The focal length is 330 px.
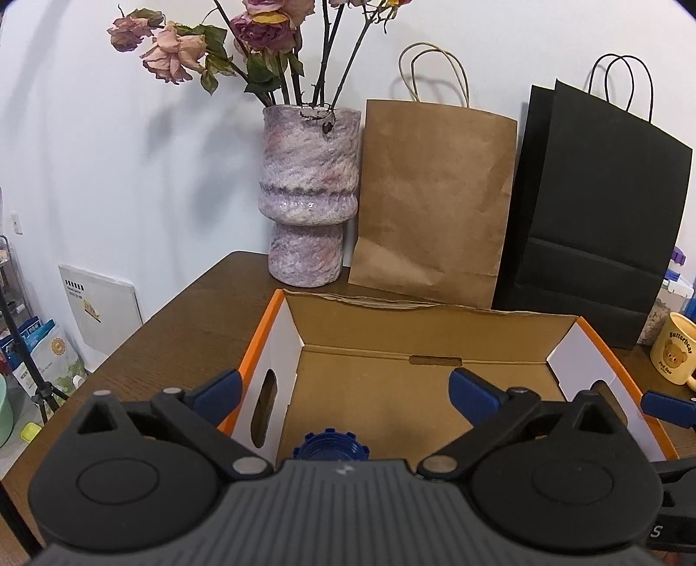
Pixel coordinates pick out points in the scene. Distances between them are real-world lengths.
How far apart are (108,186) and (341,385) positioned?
0.720 meters

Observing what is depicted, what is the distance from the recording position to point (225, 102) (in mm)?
464

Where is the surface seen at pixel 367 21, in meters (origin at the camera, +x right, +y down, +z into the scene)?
(0.021, -0.272, 0.244)

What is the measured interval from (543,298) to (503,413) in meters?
0.369

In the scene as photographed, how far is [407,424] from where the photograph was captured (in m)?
0.263

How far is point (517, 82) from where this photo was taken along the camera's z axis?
352 millimetres

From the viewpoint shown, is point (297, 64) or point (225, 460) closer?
point (225, 460)

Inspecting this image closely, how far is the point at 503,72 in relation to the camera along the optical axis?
35.0cm

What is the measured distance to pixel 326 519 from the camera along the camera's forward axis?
0.146ft

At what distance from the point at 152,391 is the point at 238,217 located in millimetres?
377

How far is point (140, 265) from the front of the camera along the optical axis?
67.7 centimetres

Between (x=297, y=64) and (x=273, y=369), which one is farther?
(x=297, y=64)

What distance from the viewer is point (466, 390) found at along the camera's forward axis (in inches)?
4.75

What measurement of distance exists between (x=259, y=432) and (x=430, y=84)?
0.472 metres

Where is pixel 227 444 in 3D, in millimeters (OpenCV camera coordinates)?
(-28, 36, 66)

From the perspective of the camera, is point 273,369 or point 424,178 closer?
point 273,369

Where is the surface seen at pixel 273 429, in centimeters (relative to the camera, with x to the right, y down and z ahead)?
(-5.5, 10.5, 22.7)

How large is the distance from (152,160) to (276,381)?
22.09 inches

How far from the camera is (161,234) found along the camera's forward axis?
61.9cm

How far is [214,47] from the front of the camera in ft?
1.006

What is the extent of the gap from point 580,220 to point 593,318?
14.8cm

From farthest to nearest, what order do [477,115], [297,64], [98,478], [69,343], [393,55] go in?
1. [69,343]
2. [393,55]
3. [477,115]
4. [297,64]
5. [98,478]

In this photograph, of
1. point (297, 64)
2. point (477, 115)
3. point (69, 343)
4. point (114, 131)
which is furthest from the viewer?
point (69, 343)
